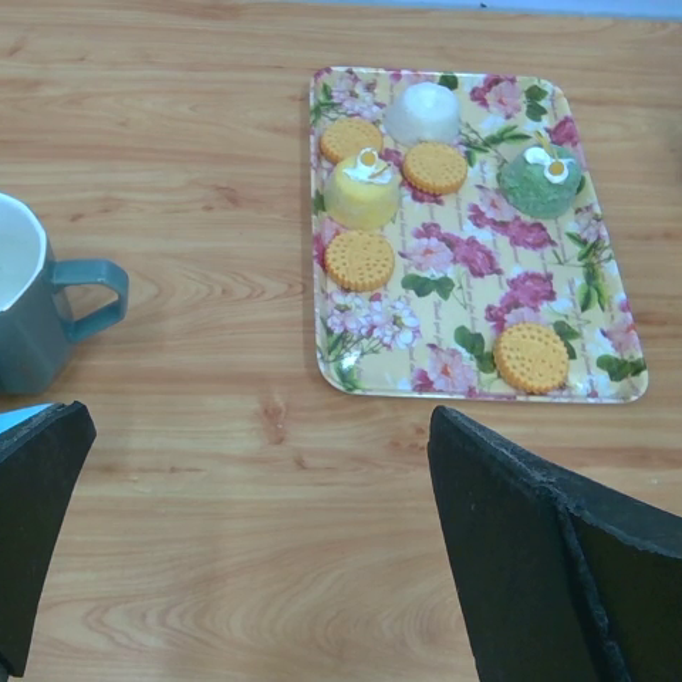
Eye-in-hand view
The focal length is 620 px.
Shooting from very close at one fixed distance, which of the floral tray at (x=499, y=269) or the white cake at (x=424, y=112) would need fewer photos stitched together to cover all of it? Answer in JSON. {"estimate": "the white cake"}
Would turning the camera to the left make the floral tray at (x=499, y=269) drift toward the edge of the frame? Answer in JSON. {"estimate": "yes"}
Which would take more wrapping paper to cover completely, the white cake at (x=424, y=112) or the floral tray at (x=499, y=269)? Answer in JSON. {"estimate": "the floral tray"}
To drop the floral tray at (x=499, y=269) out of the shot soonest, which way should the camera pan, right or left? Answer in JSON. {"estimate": "left"}
